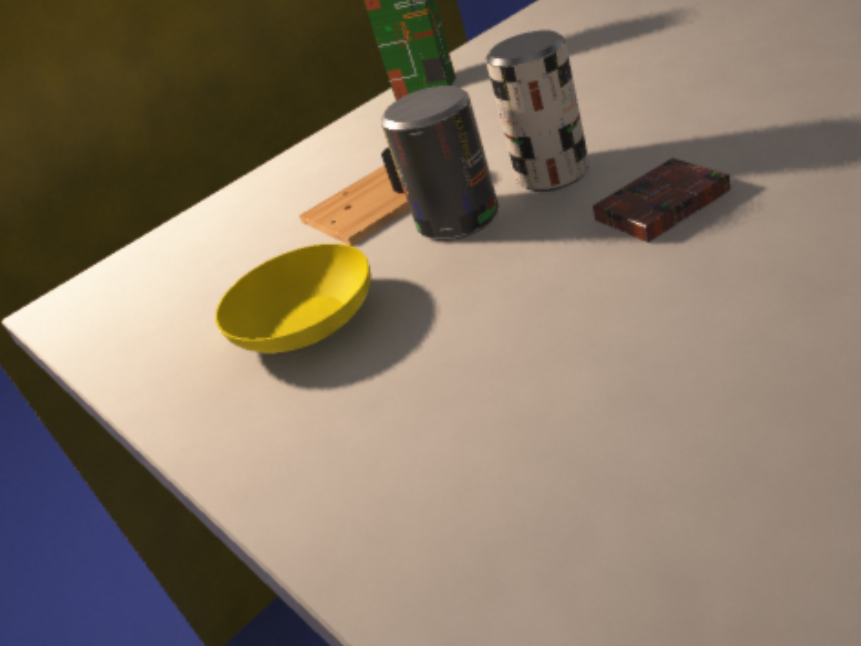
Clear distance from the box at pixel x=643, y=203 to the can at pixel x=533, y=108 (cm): 6.0cm
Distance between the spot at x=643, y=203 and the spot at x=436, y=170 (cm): 16.1cm
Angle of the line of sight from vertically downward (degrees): 56 degrees
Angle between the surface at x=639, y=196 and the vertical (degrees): 90 degrees
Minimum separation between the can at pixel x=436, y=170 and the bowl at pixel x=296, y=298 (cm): 6.5cm
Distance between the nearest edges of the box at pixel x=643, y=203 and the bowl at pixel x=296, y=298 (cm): 18.0cm
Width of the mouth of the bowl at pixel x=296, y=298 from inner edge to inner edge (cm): 12.1cm
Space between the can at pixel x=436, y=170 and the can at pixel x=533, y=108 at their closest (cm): 2.7cm
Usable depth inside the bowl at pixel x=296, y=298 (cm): 3.1cm
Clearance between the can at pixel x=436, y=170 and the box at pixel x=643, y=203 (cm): 8.7cm
